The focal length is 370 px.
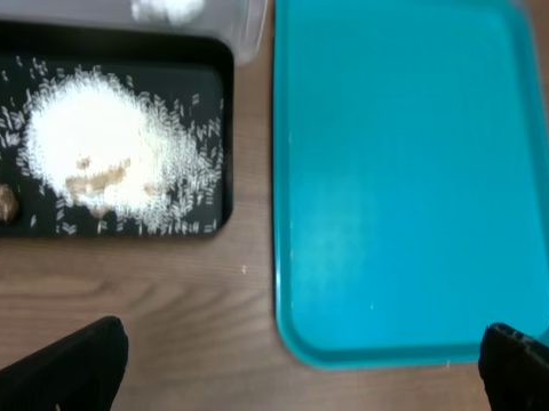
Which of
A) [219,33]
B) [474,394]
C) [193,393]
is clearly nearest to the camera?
[193,393]

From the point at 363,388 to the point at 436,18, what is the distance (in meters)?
0.414

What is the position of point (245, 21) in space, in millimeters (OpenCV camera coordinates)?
(-30, -193, 392)

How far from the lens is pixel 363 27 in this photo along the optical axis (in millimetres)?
410

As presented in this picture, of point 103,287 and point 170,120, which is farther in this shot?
point 170,120

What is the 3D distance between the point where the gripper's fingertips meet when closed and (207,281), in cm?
24.9

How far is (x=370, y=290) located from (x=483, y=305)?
0.389 ft

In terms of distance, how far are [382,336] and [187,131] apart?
26.6 cm

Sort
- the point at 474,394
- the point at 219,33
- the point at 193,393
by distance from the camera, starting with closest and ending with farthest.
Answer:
1. the point at 193,393
2. the point at 474,394
3. the point at 219,33

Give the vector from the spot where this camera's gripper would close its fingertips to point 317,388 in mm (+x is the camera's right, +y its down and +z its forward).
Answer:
(31, 126, 226)

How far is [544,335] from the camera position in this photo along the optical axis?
348mm

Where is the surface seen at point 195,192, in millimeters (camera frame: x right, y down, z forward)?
(-72, -12, 349)

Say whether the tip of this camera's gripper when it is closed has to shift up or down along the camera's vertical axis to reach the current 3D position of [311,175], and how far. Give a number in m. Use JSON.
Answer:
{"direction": "up", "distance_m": 0.064}

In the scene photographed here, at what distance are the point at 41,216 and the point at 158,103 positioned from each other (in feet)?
0.466

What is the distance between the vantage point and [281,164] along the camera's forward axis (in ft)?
1.179

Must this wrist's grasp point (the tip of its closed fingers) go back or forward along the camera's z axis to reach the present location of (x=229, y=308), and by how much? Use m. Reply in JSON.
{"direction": "forward", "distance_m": 0.234}

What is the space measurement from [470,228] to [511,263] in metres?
0.056

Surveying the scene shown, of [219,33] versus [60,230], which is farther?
[219,33]

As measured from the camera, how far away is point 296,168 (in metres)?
0.365

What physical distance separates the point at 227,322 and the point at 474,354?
0.754 feet

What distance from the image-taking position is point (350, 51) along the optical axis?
1.315 ft

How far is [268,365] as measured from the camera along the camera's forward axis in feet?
1.053

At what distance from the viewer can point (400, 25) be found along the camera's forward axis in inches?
16.38

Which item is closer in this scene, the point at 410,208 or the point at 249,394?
the point at 249,394

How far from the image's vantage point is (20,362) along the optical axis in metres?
0.071

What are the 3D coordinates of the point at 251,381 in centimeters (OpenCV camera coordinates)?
(-1.9, 15.0, 31.7)

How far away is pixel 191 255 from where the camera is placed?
0.336 m
